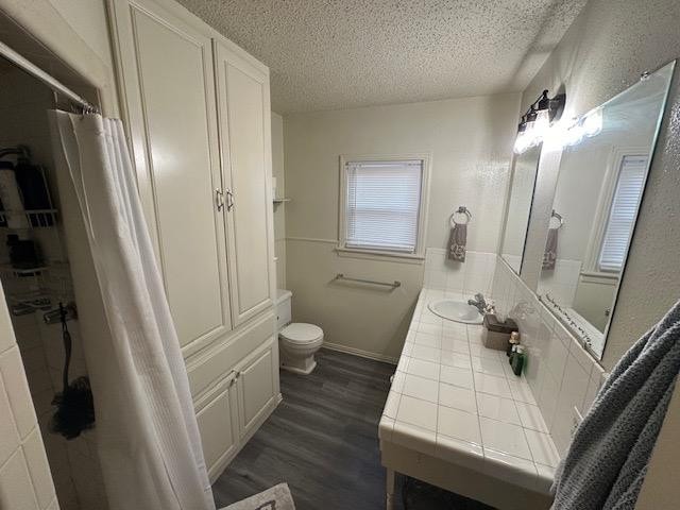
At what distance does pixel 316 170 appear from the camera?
260 centimetres

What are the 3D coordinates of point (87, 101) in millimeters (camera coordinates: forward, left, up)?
(834, 784, 477)

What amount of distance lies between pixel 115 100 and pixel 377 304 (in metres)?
2.29

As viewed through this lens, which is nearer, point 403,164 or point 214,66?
point 214,66

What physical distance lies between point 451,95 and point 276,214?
181cm

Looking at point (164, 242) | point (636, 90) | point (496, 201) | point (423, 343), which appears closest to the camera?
point (636, 90)

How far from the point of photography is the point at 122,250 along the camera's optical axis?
0.76 metres

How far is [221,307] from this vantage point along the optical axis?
1429 mm

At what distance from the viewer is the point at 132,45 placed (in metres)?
0.94

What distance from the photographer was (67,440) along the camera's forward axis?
106 cm

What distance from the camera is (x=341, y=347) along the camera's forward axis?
2.84 metres

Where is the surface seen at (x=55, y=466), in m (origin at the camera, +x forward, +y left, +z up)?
(1.08, 1.14, -0.85)

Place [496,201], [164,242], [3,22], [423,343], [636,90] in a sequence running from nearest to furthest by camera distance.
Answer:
[3,22] → [636,90] → [164,242] → [423,343] → [496,201]

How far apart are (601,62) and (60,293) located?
6.80 ft

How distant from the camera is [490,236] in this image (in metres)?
2.19

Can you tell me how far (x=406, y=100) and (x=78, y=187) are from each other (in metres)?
2.16

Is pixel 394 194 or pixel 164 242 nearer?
pixel 164 242

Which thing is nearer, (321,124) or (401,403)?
(401,403)

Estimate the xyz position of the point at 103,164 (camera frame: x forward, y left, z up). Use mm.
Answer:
(735, 647, 249)

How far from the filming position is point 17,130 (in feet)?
3.07

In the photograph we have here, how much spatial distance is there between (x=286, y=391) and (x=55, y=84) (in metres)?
2.23

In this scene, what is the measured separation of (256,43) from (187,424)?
1.77 metres

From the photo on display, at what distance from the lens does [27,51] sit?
0.62 meters
